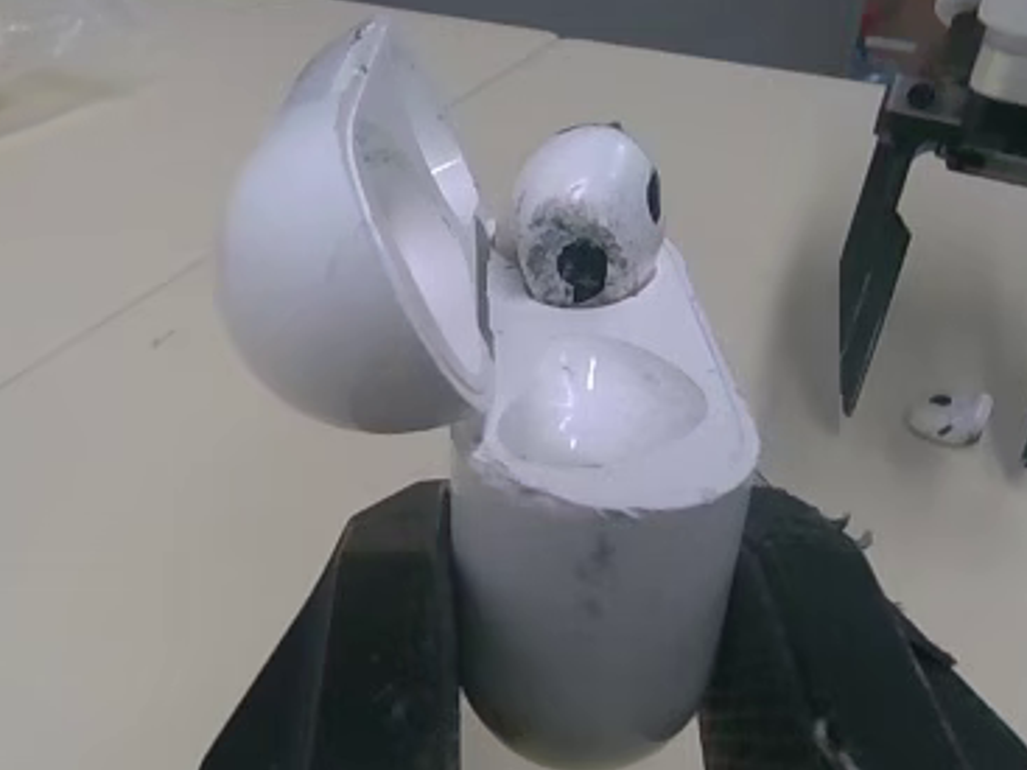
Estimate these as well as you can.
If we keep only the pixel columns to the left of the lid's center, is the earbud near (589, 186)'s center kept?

no

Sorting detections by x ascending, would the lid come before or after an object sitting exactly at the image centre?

before

